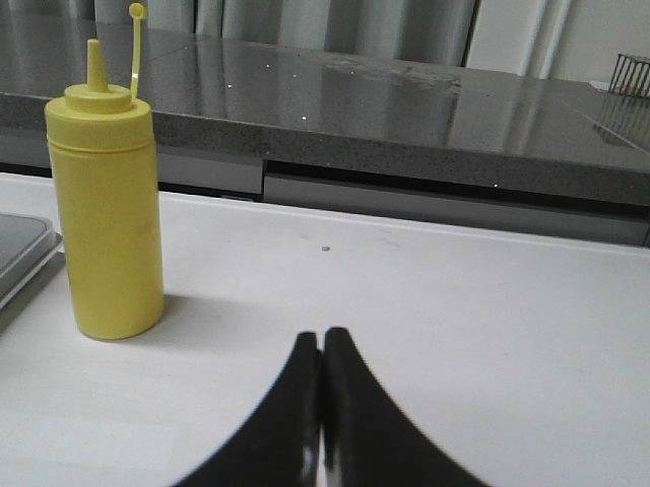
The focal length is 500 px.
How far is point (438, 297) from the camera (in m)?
0.453
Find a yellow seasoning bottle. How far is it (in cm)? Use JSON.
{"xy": [100, 127], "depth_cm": 28.7}
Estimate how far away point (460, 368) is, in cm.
37.1
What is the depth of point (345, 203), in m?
0.596
